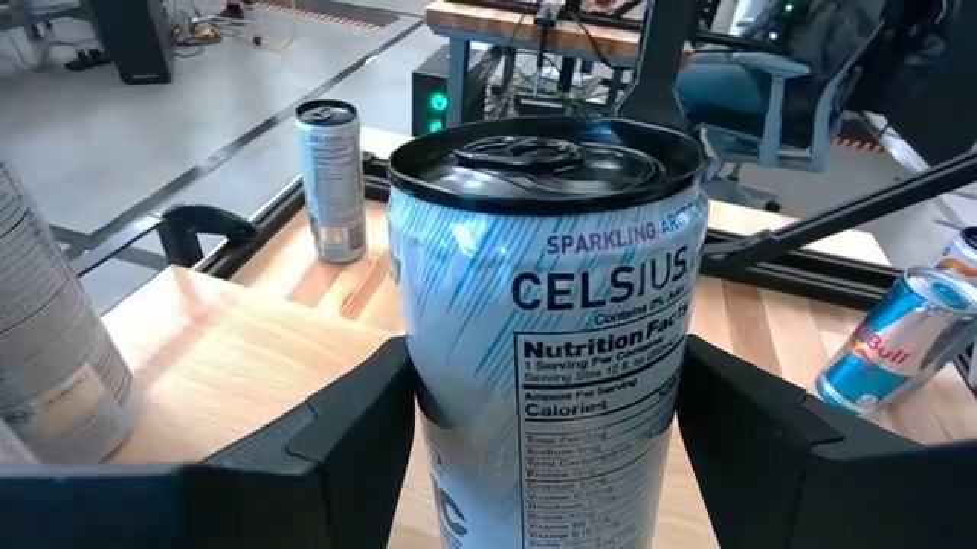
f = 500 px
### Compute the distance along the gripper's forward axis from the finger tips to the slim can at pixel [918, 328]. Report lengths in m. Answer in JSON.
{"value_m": 0.240}

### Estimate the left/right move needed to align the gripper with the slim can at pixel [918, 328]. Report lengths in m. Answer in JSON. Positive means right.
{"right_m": 0.312}

